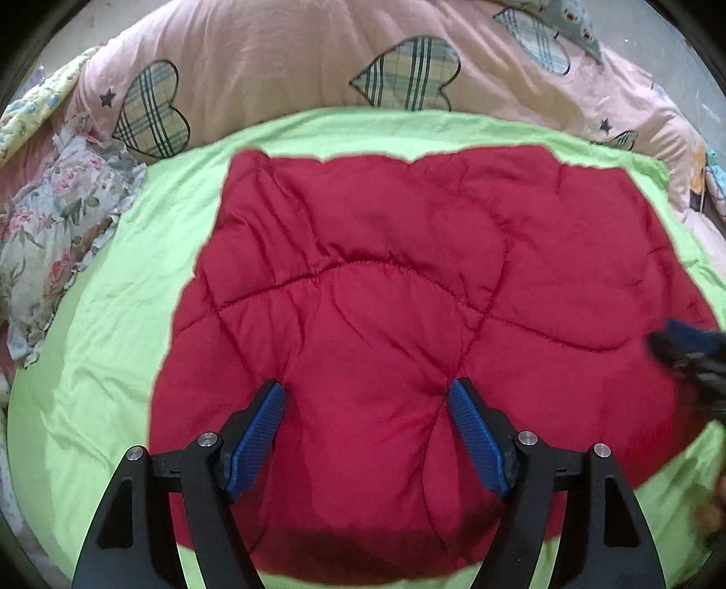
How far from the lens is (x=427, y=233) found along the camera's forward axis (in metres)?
0.166

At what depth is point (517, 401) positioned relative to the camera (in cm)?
11.2

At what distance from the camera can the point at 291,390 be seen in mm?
127

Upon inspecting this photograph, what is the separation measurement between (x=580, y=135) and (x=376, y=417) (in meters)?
0.794

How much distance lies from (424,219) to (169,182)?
0.477 metres

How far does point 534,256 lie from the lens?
0.156 metres

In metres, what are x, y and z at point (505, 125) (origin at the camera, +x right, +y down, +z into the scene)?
(0.293, -0.377, 0.456)

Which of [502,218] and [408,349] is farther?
[502,218]

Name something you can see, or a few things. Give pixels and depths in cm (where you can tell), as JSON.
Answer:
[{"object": "pink duvet", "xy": [295, 58]}, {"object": "floral cloth", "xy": [55, 227]}, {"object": "lime green sheet", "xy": [113, 340]}, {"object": "red quilted jacket", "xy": [408, 235], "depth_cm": 16.4}]

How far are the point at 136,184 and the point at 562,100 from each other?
95.5cm

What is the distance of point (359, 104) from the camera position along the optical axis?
1.453 ft

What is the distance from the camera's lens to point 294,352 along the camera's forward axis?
135 millimetres

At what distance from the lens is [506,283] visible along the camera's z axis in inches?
5.88

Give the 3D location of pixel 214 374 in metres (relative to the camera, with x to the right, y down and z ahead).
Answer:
(-0.073, 0.034, 0.122)

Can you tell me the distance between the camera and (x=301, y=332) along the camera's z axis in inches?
5.50

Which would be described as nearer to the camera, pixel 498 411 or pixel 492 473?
pixel 492 473

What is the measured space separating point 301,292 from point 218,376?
63 millimetres

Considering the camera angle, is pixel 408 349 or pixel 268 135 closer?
pixel 408 349
